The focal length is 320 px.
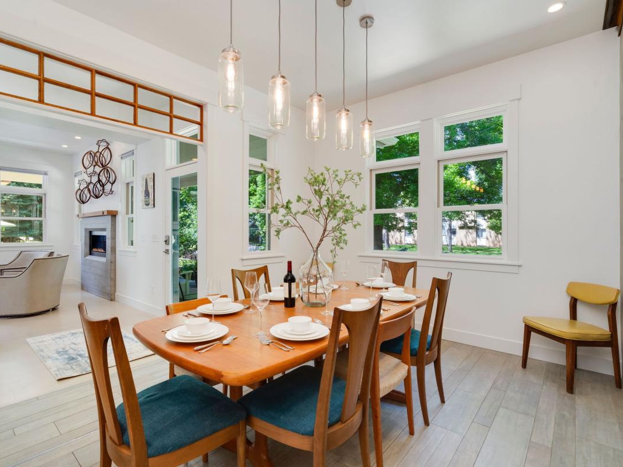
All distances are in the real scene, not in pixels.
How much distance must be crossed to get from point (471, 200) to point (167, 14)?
3451 millimetres

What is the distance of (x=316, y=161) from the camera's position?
16.3ft

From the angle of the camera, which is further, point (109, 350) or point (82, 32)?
point (109, 350)

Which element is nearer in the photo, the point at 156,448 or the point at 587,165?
the point at 156,448

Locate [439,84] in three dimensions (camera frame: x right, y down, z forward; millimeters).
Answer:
(1468, -1728, 3819)

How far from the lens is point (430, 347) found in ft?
7.35

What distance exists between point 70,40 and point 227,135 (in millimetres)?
1602

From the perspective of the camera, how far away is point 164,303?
14.3ft

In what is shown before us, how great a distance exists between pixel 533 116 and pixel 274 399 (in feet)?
11.4

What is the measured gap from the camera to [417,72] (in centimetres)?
366

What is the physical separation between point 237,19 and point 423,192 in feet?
8.72

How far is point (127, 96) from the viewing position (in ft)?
9.72

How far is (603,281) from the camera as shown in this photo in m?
2.92

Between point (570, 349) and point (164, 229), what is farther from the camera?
point (164, 229)

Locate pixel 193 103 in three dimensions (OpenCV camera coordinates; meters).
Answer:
(-1.30, -1.43, 3.50)

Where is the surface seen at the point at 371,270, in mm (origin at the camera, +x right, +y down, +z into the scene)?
(468, 294, 2568)

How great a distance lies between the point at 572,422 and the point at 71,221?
8972 millimetres

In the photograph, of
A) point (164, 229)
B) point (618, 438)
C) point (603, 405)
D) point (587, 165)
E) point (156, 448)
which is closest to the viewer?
point (156, 448)

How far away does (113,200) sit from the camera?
18.7 ft

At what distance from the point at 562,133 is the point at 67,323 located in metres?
6.08

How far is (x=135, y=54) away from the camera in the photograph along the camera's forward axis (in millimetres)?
2936

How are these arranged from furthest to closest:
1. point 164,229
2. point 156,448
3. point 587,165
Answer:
point 164,229, point 587,165, point 156,448

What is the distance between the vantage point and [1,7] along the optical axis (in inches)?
85.2
